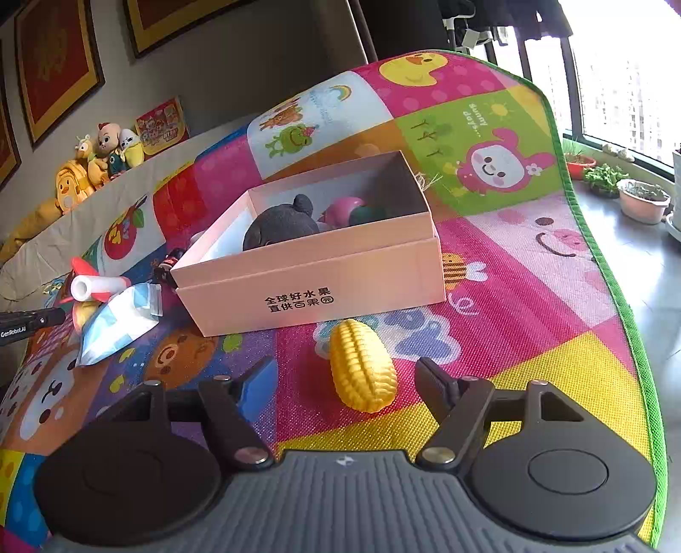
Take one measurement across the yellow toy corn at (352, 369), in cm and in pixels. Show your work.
Physical size ≈ 3.2 cm
Endpoints: (332, 379), (388, 352)
Size in the image = √((388 − 332)² + (379 − 352)²) = 62 px
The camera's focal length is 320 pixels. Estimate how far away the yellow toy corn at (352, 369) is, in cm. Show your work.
Depth = focal length × physical size ÷ size in the image = 320 × 3.2 ÷ 62 = 16.5 cm
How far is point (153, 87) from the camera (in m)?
0.995
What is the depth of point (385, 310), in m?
0.221
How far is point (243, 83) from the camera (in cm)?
102.3
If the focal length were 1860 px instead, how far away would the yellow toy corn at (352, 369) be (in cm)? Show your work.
Depth = focal length × physical size ÷ size in the image = 1860 × 3.2 ÷ 62 = 96.0 cm
